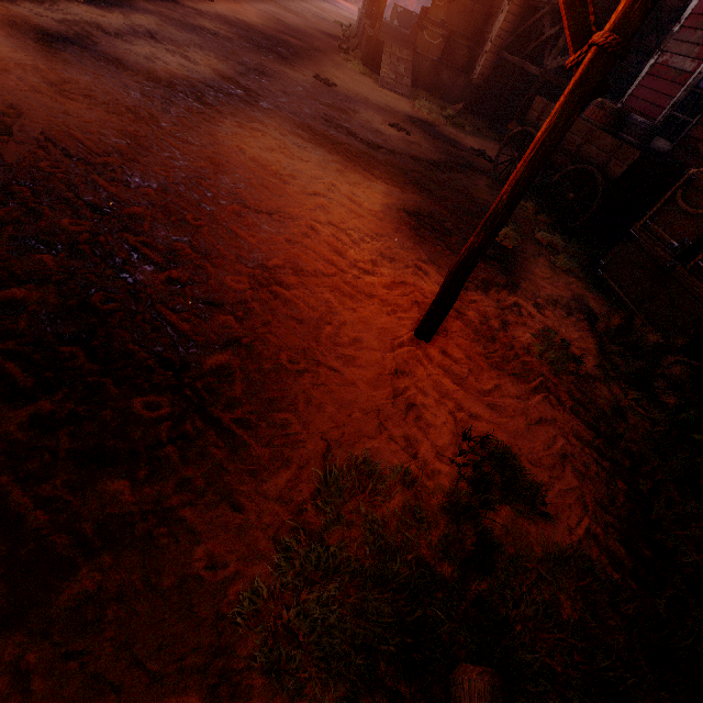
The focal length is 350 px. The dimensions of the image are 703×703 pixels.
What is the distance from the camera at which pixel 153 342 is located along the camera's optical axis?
246 centimetres

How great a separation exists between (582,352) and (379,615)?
12.5 feet

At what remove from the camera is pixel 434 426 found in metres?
2.74

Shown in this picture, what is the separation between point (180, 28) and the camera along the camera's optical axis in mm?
8578

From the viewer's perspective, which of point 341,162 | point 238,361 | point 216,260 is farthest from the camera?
point 341,162

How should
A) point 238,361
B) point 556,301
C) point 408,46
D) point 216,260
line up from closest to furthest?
point 238,361 → point 216,260 → point 556,301 → point 408,46

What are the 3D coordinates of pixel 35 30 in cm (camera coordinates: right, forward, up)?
(-503, 559, 511)

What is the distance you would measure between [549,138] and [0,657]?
11.9ft

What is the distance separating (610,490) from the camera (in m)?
2.86

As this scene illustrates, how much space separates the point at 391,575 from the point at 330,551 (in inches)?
14.2

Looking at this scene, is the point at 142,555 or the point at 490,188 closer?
the point at 142,555

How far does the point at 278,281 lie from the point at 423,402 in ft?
5.68

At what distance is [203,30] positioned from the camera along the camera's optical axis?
912cm

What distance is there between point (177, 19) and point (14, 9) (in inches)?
174

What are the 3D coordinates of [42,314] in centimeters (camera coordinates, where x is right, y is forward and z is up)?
(-206, 234, 24)

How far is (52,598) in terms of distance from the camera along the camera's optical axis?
4.85 ft

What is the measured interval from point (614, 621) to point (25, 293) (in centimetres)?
434

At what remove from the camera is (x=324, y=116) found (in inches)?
290

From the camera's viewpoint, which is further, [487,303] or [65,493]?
[487,303]

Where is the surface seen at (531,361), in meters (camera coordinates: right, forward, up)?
(1.90, 3.71, -0.11)

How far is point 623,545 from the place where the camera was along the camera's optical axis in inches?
99.3

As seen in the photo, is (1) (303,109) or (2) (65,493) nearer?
(2) (65,493)

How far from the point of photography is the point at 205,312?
2.79 metres
